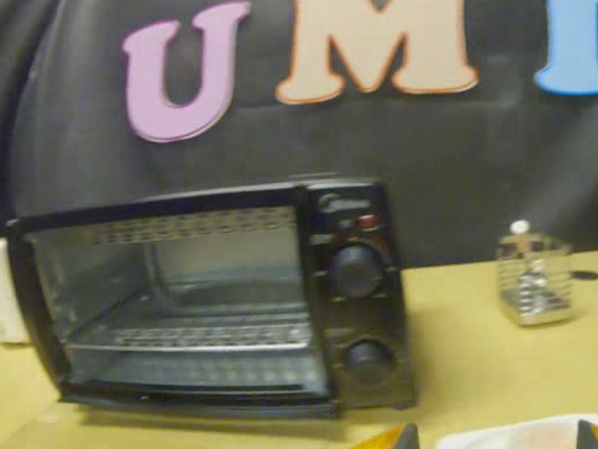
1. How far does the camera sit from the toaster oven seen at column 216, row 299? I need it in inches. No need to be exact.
Approximately 21 inches.
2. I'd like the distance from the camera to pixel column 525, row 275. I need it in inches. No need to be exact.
Approximately 17 inches.
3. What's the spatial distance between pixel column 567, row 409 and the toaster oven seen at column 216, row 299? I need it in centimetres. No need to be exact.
Approximately 41 centimetres.
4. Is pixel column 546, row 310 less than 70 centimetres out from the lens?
Yes.
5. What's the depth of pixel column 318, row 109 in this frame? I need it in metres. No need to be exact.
Approximately 0.74 metres.
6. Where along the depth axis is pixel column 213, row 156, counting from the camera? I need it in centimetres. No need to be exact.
Approximately 80 centimetres.
